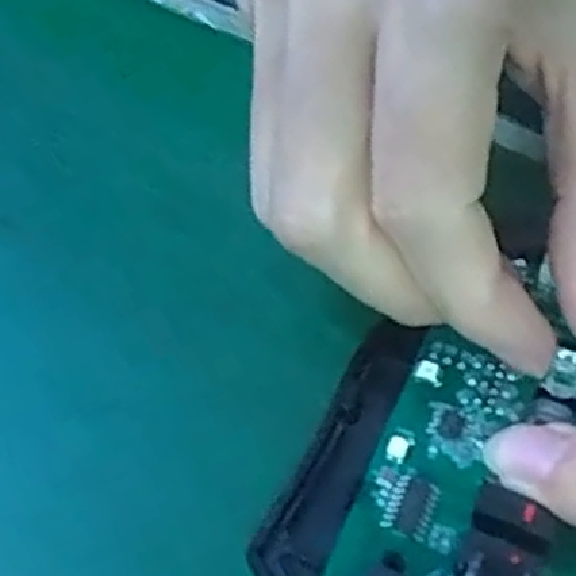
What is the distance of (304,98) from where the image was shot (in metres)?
0.15

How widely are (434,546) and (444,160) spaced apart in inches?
2.48

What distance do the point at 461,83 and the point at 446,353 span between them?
0.06 m

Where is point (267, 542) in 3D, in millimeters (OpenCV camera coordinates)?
(-4, 43, 162)

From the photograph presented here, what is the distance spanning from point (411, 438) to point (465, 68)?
6.6 centimetres

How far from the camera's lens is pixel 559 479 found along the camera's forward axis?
0.15m

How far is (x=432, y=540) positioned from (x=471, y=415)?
24 mm

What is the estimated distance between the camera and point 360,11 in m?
0.15

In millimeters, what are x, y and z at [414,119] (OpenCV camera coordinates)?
(20, -27, 142)

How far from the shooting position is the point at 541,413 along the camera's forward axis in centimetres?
16.9

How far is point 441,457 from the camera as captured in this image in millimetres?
164

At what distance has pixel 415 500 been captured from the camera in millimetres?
160

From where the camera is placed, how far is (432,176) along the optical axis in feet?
0.47

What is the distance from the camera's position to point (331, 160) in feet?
0.50

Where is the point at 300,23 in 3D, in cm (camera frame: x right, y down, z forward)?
(0.2, -4.5, 15.0)

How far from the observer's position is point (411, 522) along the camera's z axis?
0.16 m
